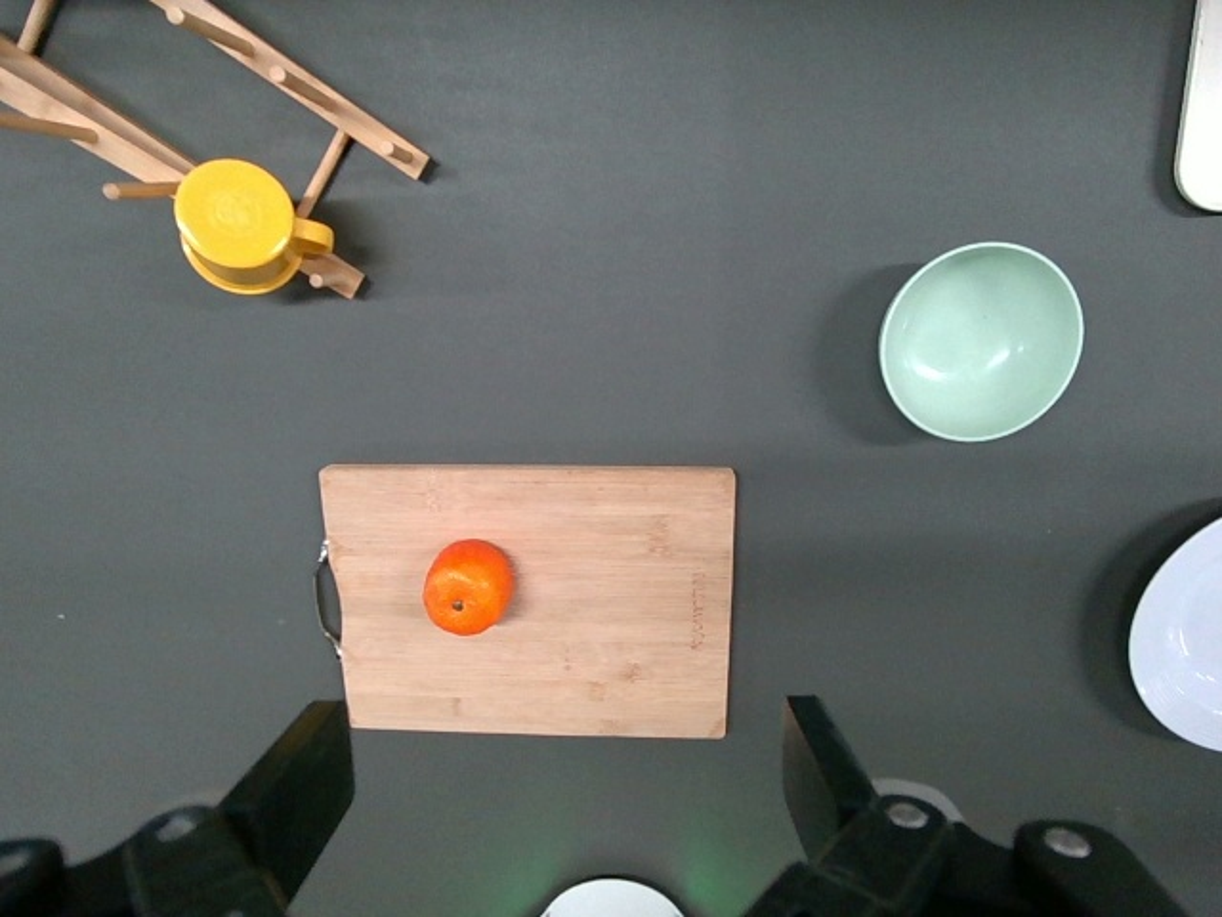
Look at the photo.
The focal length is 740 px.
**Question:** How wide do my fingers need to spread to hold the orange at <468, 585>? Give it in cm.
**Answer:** It measures about 6.6 centimetres.

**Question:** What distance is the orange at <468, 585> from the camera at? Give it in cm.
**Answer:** That's 55.1 centimetres.

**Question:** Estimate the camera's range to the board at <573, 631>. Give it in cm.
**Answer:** That's 61.8 centimetres.

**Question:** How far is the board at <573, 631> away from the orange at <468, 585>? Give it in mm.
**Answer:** 111 millimetres or so.

